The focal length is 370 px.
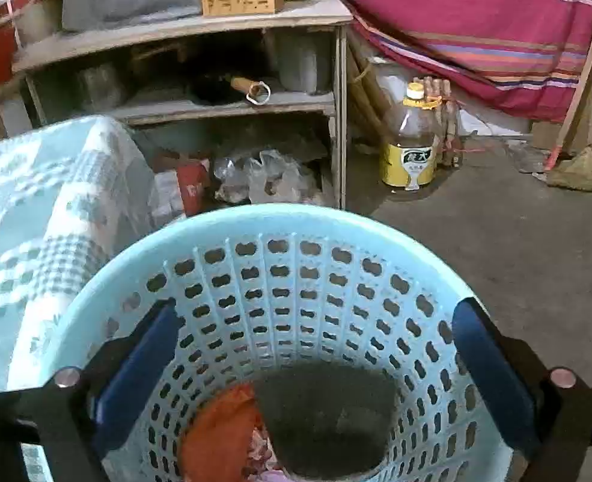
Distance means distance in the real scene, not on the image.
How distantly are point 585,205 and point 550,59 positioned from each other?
0.522 m

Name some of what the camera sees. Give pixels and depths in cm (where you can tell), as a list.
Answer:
- orange wrapper (219, 446): 30.5 cm
- oil bottle (411, 151): 93.6 cm
- light blue basket (264, 217): 25.5 cm
- black ribbed cup (330, 422)

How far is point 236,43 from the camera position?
0.845m

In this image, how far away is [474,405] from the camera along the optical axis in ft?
0.575

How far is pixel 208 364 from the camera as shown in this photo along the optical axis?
0.316m

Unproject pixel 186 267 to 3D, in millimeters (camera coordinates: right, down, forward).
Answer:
(-78, 20, 254)

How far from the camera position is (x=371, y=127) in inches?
41.11

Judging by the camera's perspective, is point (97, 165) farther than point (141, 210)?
No

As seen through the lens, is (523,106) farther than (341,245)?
Yes

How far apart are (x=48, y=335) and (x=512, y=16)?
4.235 feet

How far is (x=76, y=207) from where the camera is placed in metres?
0.299

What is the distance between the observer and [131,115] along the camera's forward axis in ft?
2.553

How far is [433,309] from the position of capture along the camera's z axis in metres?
0.219

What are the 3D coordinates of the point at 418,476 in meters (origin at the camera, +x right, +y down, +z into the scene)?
(0.079, 0.163, 0.205)

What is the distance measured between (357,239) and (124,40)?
2.144ft

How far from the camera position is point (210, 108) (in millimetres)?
742

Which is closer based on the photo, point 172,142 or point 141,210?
point 141,210

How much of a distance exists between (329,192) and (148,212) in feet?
1.973
